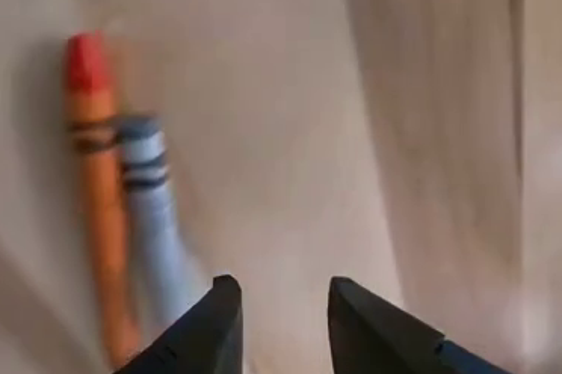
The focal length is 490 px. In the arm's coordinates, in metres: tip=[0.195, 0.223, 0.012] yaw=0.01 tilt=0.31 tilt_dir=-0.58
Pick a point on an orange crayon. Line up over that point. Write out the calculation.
Orange crayon: pixel (91, 100)
Where the gripper would land: (266, 246)
Error right in the picture ~ -0.038 m
Error up in the picture ~ 0.044 m
Picture right, in the arm's axes = (cos(yaw), sin(yaw)) = (cos(0.01), sin(0.01)) = (1.000, 0.010)
Picture up, in the arm's axes = (-sin(yaw), cos(yaw)) = (-0.010, 1.000)
Move = error right * picture right + error up * picture up = -0.038 * (1.000, 0.010) + 0.044 * (-0.010, 1.000) = (-0.038, 0.044) m
Target = tip + move = (0.195, 0.223) + (-0.038, 0.044) = (0.157, 0.267) m
Distance to move = sqrt((-0.038)**2 + 0.044**2) = 0.058 m
Lined up before the move (within 0.02 m)? 0.058 >= 0.02, so no
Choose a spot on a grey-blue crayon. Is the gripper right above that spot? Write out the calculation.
Grey-blue crayon: pixel (162, 254)
Where the gripper would land: (266, 246)
Error right in the picture ~ -0.028 m
Error up in the picture ~ 0.007 m
Picture right, in the arm's axes = (cos(yaw), sin(yaw)) = (cos(0.01), sin(0.01)) = (1.000, 0.010)
Picture up, in the arm's axes = (-sin(yaw), cos(yaw)) = (-0.010, 1.000)
Move = error right * picture right + error up * picture up = -0.028 * (1.000, 0.010) + 0.007 * (-0.010, 1.000) = (-0.028, 0.007) m
Target = tip + move = (0.195, 0.223) + (-0.028, 0.007) = (0.167, 0.230) m
Distance to move = sqrt((-0.028)**2 + 0.007**2) = 0.029 m
Lined up (within 0.02 m)? 0.029 >= 0.02, so no
